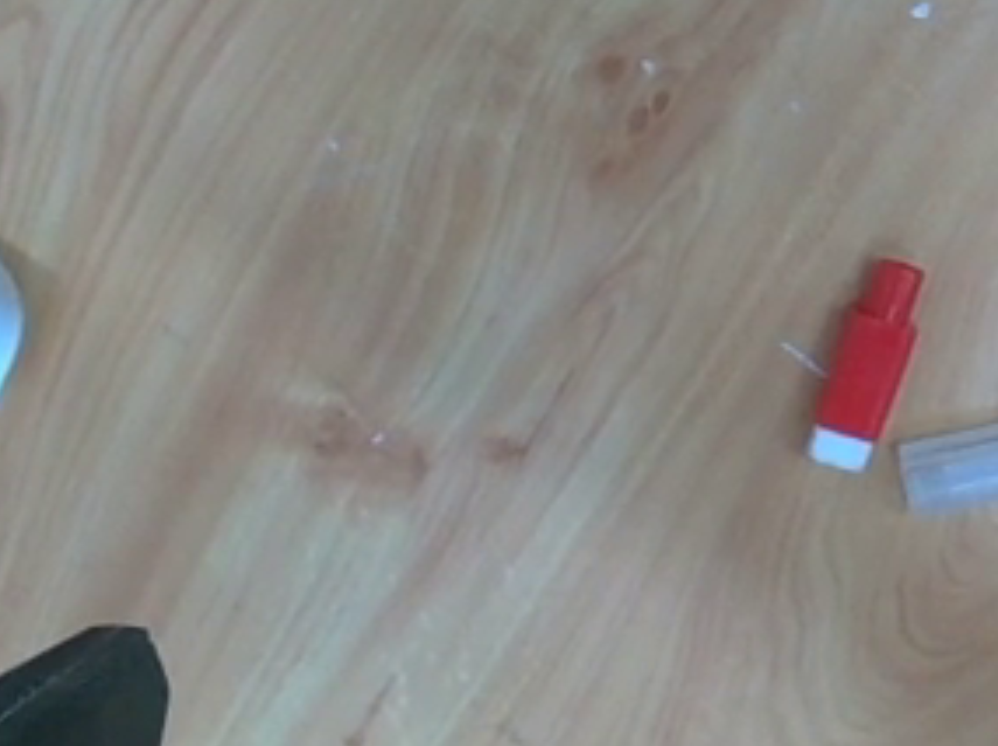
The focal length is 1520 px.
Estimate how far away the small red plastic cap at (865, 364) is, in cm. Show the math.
Real size ≈ 4.1 cm
Opposite edges: (832, 467), (900, 261)
Size in the image = √((900 − 832)² + (467 − 261)²) = 217 px
Depth = focal length × real size ÷ size in the image = 1520 × 4.1 ÷ 217 = 28.7 cm
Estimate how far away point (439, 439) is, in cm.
31.2
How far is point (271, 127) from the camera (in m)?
0.30
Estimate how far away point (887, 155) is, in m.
0.29
